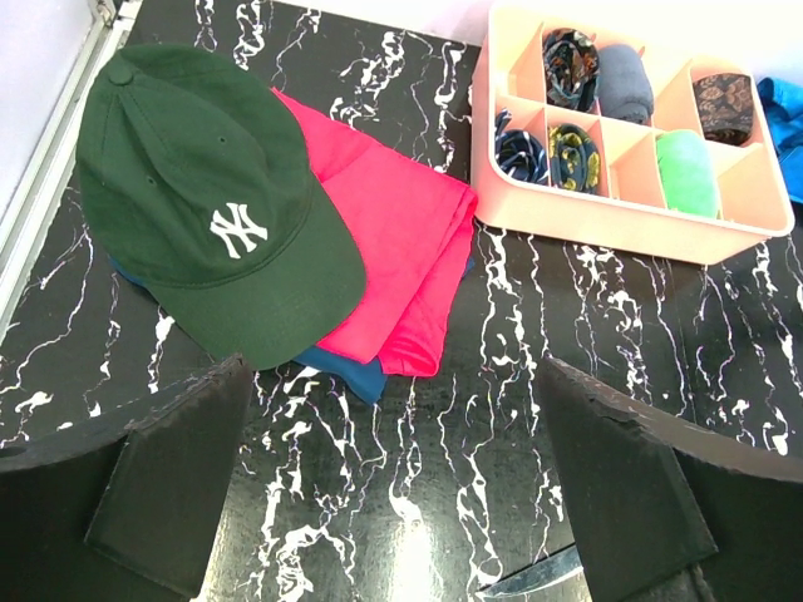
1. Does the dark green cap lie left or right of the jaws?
left
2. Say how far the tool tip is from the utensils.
around 311 mm
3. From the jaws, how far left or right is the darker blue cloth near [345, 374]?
44 mm left
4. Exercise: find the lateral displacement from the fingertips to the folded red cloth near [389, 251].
11 mm left
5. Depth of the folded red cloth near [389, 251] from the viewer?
around 420 mm
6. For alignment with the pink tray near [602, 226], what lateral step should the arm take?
191 mm right
